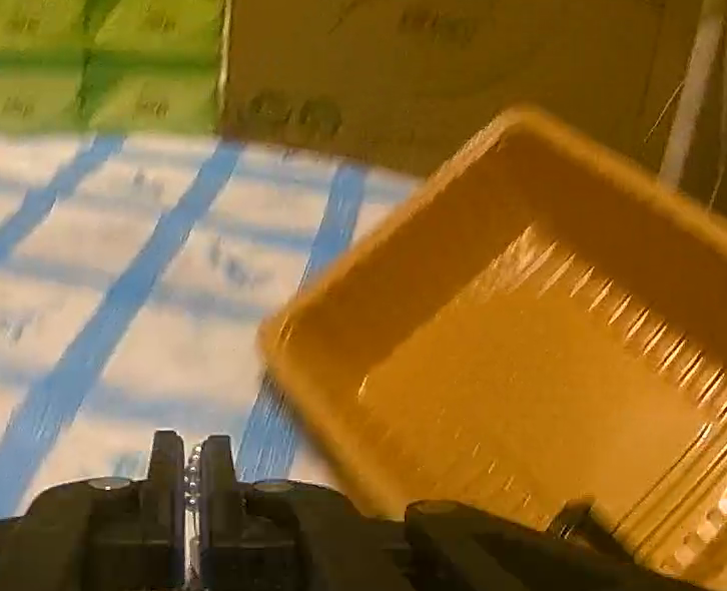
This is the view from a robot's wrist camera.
<question>At what distance from the camera does point x=531, y=188 appear? Tell me briefly.</question>
<answer>Point x=531, y=188 appears at a camera distance of 0.446 m.</answer>
<question>What's the distance to point x=296, y=385 from the camera position? Tell me briefly.</question>
<answer>Along the camera's viewing axis, point x=296, y=385 is 0.375 m out.</answer>
<question>Work out how far point x=16, y=585 is from the camera's viewpoint. Tell me briefly.</question>
<answer>The depth of point x=16, y=585 is 0.068 m.</answer>
